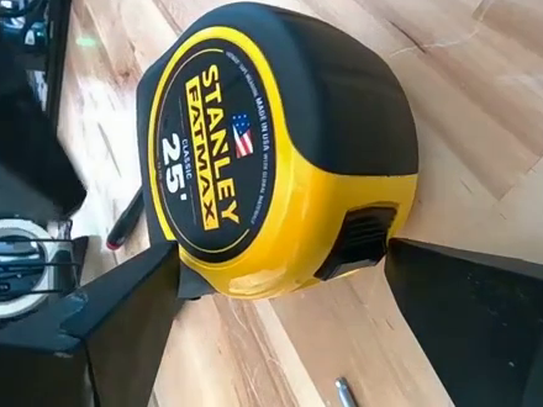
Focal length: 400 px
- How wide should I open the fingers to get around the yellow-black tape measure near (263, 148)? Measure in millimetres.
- about 84 mm
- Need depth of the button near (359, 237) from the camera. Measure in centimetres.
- about 9.4 cm
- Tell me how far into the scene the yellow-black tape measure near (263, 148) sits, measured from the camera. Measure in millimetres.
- about 88 mm
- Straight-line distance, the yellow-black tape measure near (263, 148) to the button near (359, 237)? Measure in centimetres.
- about 3.1 cm
